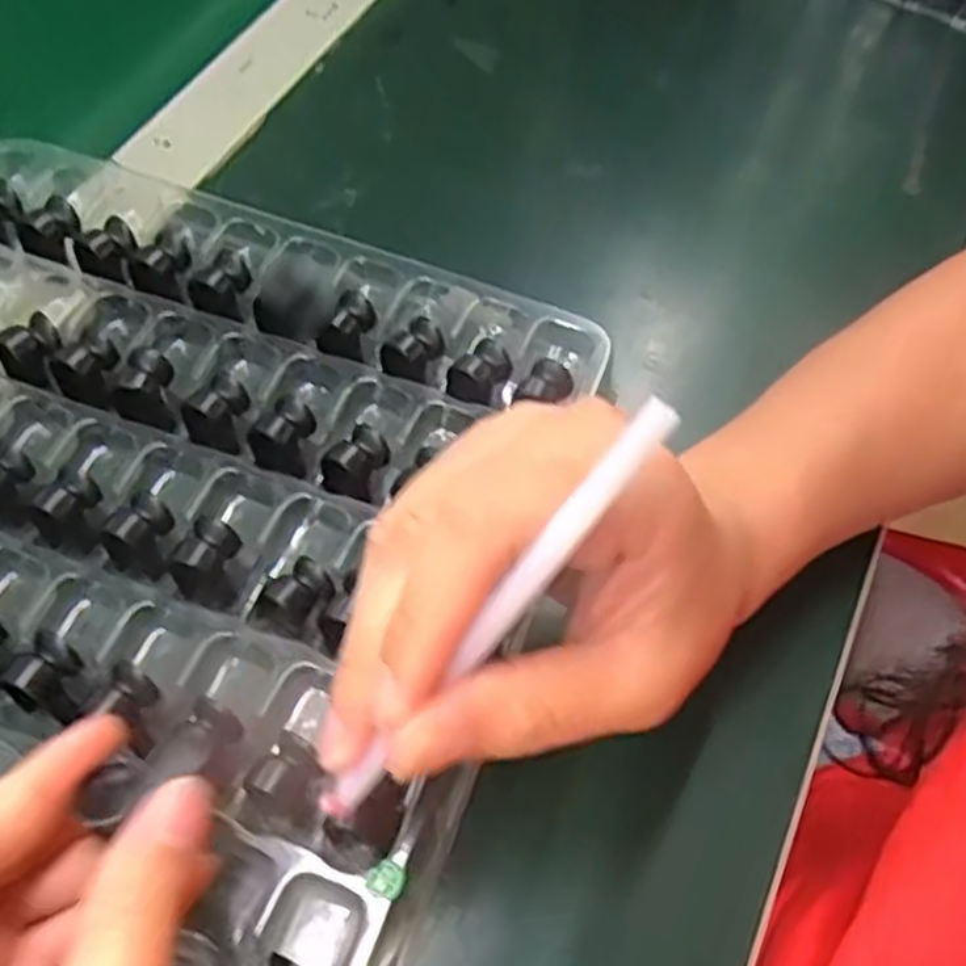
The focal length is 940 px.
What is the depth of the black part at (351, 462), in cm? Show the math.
Endpoints: (367, 424), (336, 494)
Physical size ≈ 2.4 cm
Size in the image = √((367 − 336)² + (494 − 424)²) = 77 px
Distance from the camera = focal length × physical size ÷ size in the image = 940 × 2.4 ÷ 77 = 29.3 cm
